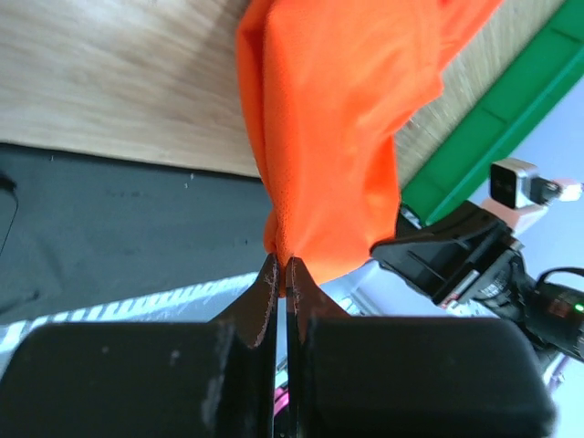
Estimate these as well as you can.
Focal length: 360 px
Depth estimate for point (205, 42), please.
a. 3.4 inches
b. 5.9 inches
b.
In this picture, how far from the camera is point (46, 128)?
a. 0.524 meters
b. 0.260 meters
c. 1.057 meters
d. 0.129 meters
d.
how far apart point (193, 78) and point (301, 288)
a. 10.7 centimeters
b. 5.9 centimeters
a.
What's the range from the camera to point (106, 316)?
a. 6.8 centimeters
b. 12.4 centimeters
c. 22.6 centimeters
c.
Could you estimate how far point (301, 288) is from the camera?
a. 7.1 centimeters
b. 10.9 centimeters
b.
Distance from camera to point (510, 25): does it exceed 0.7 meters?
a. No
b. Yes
a.
